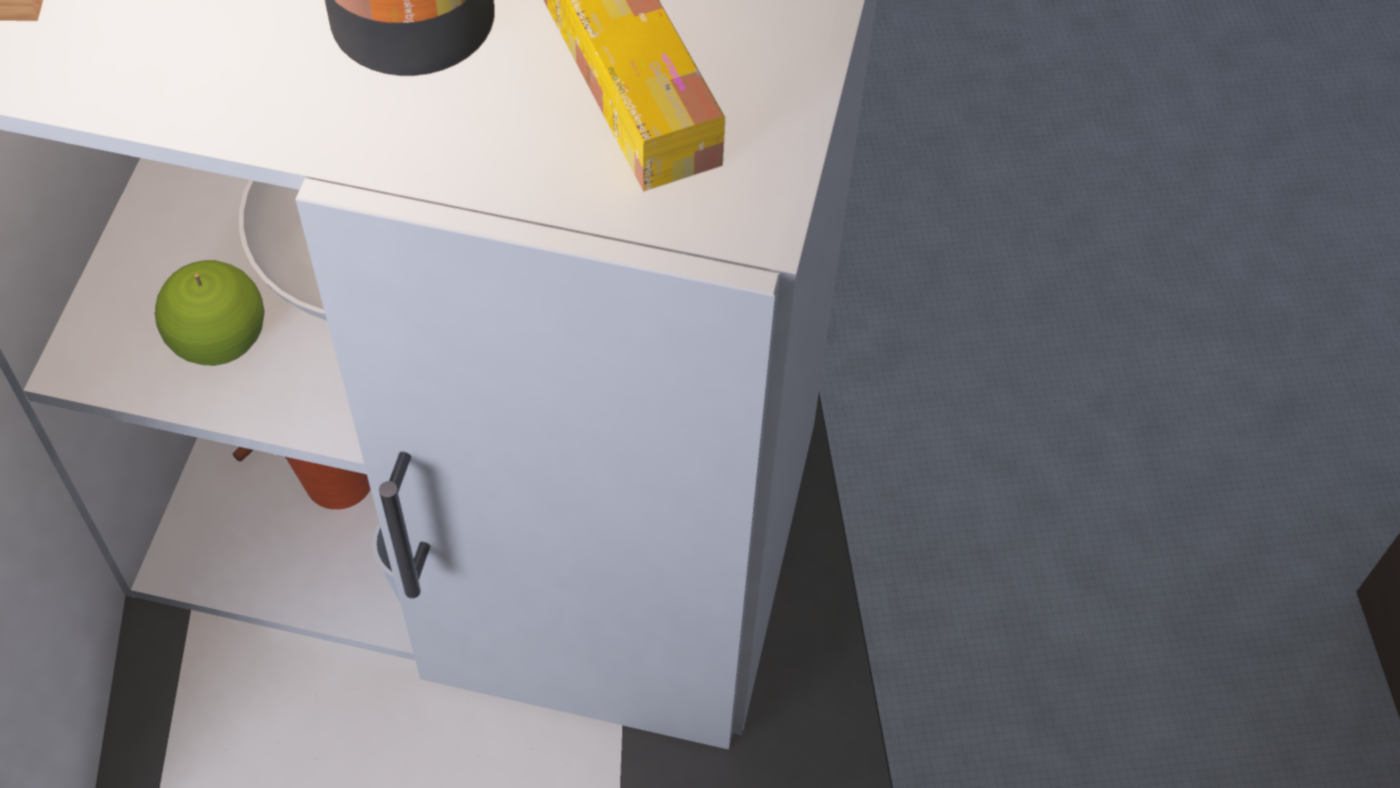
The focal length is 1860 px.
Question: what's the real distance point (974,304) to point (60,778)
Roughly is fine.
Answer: About 1.8 m.

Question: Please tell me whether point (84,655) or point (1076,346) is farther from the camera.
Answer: Point (1076,346).

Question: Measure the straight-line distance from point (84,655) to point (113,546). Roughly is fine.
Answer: About 0.1 m.

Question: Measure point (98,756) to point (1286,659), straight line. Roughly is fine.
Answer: About 1.6 m.

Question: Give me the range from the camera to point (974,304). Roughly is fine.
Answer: About 2.8 m.

